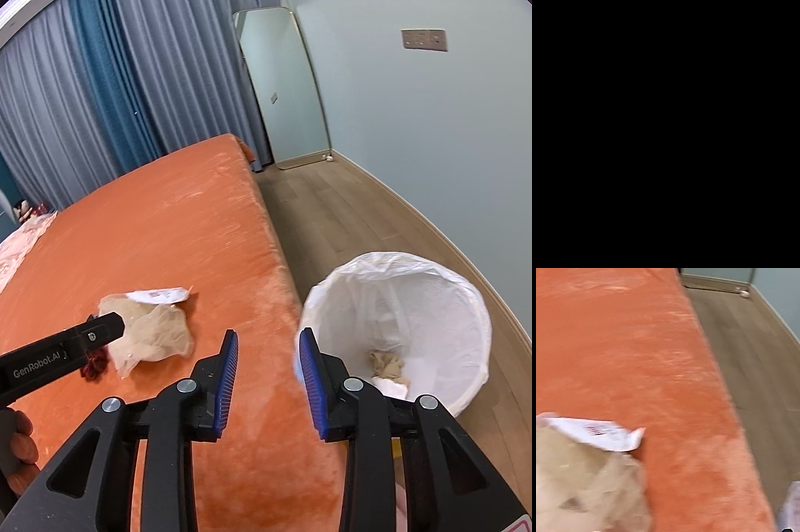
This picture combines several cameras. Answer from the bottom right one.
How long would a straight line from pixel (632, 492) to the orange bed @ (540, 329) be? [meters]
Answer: 0.386 meters.
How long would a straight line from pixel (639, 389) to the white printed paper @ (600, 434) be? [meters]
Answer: 0.142 meters.
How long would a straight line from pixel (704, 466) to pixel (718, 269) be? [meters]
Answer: 1.934 meters.
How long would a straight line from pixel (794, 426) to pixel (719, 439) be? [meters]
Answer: 0.871 meters.
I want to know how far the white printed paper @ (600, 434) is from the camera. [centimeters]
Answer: 30.4 centimeters.
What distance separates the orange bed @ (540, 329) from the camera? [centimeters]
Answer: 52.2 centimeters.
